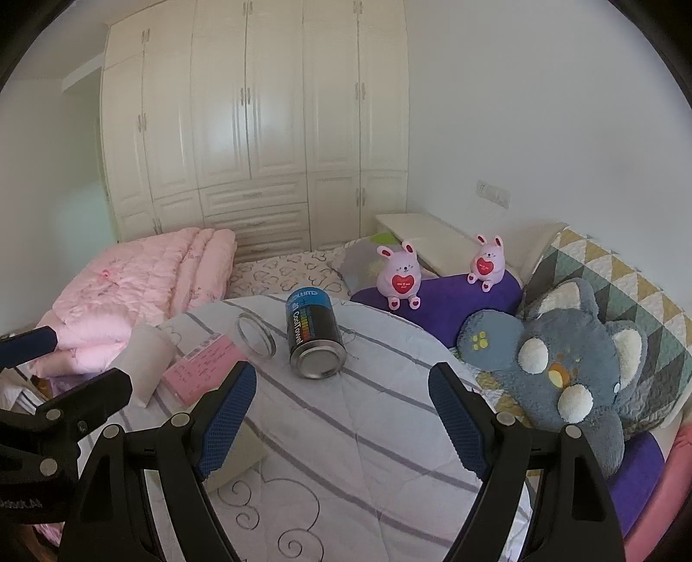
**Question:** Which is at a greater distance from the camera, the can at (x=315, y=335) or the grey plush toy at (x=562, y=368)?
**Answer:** the grey plush toy

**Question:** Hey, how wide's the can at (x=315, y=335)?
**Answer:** around 6.0 cm

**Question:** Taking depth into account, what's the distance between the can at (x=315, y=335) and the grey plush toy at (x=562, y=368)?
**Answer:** around 59.4 cm

